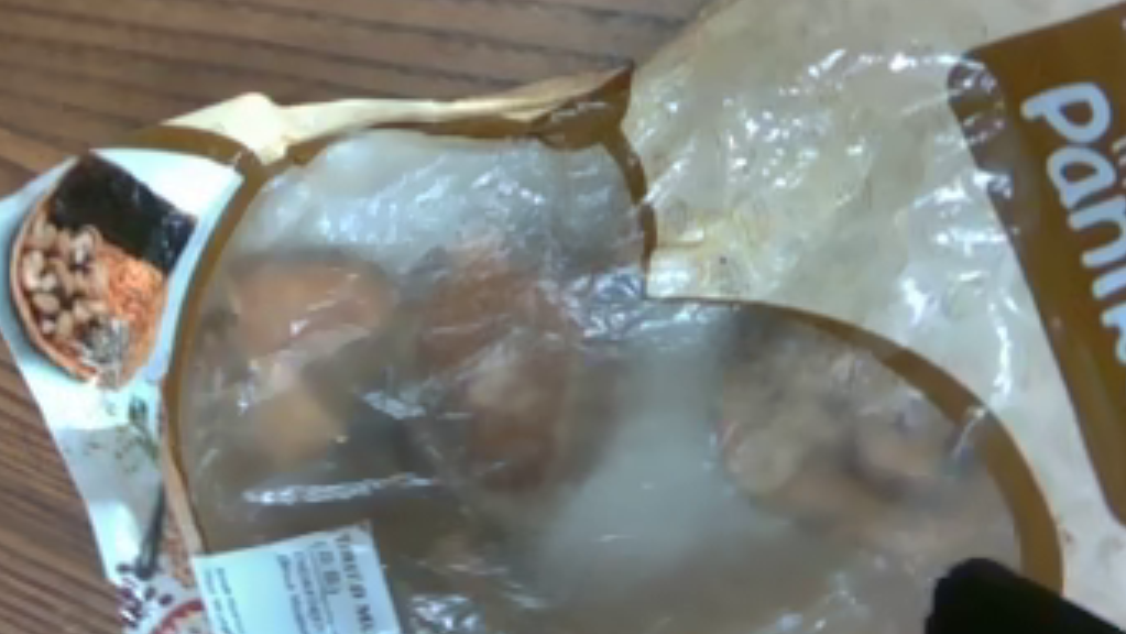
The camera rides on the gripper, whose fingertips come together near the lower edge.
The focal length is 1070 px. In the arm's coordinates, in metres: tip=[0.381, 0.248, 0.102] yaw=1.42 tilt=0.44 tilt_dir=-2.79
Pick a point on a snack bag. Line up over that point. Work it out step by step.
Snack bag: at (559, 381)
Going straight down, the gripper lands at: (534, 408)
Gap right in the picture ≈ 0.004 m
Gap up in the picture ≈ 0.004 m
Picture right, in the arm's axes = (cos(yaw), sin(yaw)) = (cos(1.42), sin(1.42)) = (0.150, 0.989)
Picture up, in the arm's axes = (-sin(yaw), cos(yaw)) = (-0.989, 0.150)
Move = gap right × picture right + gap up × picture up = 0.004 × (0.150, 0.989) + 0.004 × (-0.989, 0.150) = (-0.003, 0.005) m
New position = tip + move = (0.381, 0.248) + (-0.003, 0.005) = (0.378, 0.253) m
Length of the move = √((-0.003)² + 0.005²) = 0.006 m
Lined up before the move (within 0.02 m)? 0.006 < 0.02, so yes
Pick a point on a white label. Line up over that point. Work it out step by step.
White label: at (295, 589)
Going straight down, the gripper lands at: (534, 408)
Gap right in the picture ≈ -0.038 m
Gap up in the picture ≈ -0.031 m
Picture right, in the arm's axes = (cos(yaw), sin(yaw)) = (cos(1.42), sin(1.42)) = (0.150, 0.989)
Picture up, in the arm's axes = (-sin(yaw), cos(yaw)) = (-0.989, 0.150)
Move = gap right × picture right + gap up × picture up = -0.038 × (0.150, 0.989) + (-0.031) × (-0.989, 0.150) = (0.025, -0.042) m
New position = tip + move = (0.381, 0.248) + (0.025, -0.042) = (0.406, 0.206) m
Length of the move = √(0.025² + (-0.042)²) = 0.049 m
Lined up before the move (within 0.02 m)? 0.049 ≥ 0.02, so no
